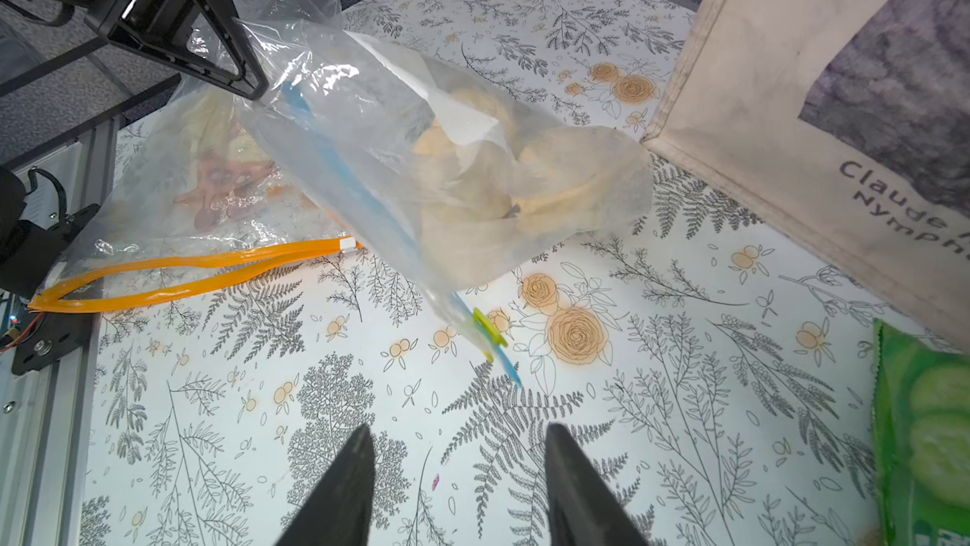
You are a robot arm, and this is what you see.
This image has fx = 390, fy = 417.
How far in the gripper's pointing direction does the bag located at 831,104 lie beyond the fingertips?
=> about 16.9 centimetres
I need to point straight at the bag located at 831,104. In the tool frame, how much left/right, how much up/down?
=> right 21.6 centimetres, up 4.6 centimetres
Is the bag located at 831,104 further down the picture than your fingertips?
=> no
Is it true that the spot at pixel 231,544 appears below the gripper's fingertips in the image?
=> yes
